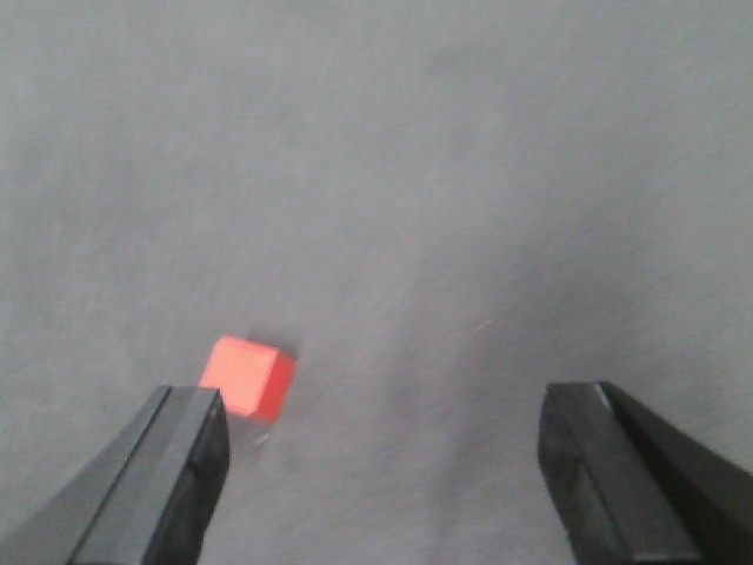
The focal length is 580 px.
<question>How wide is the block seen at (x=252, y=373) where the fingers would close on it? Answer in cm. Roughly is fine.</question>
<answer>5 centimetres</answer>
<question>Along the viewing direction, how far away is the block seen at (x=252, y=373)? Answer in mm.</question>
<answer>307 millimetres</answer>
